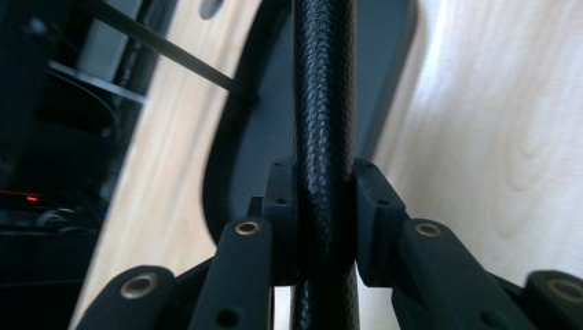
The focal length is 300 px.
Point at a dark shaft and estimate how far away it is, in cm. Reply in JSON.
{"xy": [325, 293], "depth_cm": 8.7}
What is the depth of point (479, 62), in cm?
20.5
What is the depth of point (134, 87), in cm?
145.2
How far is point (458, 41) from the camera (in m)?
0.215
